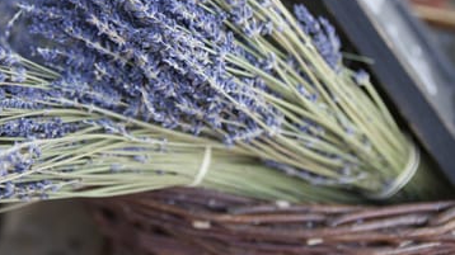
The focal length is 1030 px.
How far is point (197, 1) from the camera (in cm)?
59.1
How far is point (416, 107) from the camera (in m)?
0.67
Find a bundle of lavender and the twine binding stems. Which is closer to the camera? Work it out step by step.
Bundle of lavender: at (207, 43), depth ≈ 60.0 cm
Twine binding stems: at (400, 176), depth ≈ 67.0 cm
Depths: 60.0 < 67.0
Closer to the camera: bundle of lavender
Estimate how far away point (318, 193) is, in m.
0.68
